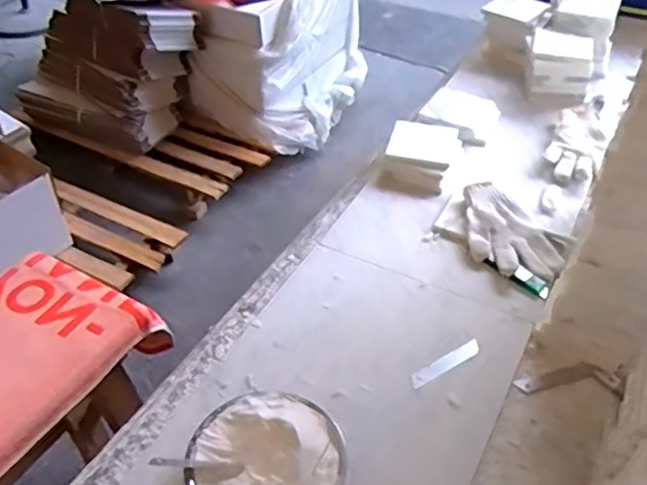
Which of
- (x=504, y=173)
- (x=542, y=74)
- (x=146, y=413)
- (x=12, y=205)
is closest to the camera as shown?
(x=146, y=413)

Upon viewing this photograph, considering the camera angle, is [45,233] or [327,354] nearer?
[327,354]

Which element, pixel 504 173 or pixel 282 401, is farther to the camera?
pixel 504 173

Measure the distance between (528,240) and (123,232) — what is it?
1532 millimetres

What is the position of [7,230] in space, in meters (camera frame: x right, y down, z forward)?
(-0.874, -0.033, 1.816)

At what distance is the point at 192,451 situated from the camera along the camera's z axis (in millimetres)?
645

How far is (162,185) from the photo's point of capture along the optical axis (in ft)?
7.59

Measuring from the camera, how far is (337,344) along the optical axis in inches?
30.98

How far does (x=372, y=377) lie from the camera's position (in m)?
0.76

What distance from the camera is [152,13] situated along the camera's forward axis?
2.11m

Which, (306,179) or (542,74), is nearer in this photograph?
(542,74)

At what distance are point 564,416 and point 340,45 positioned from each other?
2.24 m

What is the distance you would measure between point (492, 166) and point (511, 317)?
12.00 inches

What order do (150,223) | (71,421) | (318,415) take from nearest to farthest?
(318,415) → (71,421) → (150,223)

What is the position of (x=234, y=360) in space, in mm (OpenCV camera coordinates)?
(-105, 140, 779)

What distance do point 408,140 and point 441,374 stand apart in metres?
0.43

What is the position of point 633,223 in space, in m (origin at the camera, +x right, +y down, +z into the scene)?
(0.301, -0.019, 0.638)

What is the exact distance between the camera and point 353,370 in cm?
76.1

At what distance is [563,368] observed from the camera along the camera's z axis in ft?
2.57

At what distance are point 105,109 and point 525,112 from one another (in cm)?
159.7

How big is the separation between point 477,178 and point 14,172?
150.7 cm

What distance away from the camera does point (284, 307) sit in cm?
83.3

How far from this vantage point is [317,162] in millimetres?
2580
